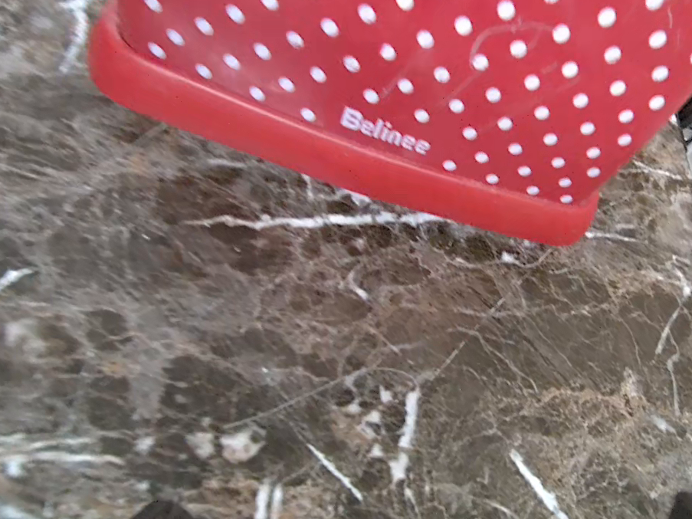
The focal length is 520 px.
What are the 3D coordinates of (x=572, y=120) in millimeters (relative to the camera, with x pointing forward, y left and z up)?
(216, -103, 59)

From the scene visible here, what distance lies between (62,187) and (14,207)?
0.062ft

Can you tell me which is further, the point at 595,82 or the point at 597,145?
the point at 597,145

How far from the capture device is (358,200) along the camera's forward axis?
11.31 inches

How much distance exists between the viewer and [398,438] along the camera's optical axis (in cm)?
23.7

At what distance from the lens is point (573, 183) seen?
0.25 m

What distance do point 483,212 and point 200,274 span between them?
0.14 metres

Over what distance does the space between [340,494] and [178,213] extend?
0.461 feet

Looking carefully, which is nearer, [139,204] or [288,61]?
[288,61]

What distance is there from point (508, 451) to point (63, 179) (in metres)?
0.24

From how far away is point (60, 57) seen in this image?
281 millimetres

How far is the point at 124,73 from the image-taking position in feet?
0.82

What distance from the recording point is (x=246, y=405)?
0.752 ft

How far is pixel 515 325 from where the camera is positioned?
0.28m

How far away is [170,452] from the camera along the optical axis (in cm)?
21.6

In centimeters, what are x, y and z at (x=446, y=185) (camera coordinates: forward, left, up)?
(26.1, -5.3, 3.6)

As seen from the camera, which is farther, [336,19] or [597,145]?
[597,145]

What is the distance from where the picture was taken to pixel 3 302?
0.744 ft

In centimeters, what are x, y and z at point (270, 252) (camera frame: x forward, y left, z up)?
(26.2, 3.5, 0.4)

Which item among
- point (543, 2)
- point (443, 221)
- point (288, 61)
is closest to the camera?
point (543, 2)

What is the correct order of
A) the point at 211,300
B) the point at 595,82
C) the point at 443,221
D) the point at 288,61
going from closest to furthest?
the point at 595,82, the point at 288,61, the point at 211,300, the point at 443,221

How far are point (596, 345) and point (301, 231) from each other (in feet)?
0.59

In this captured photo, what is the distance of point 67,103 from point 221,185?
0.08m
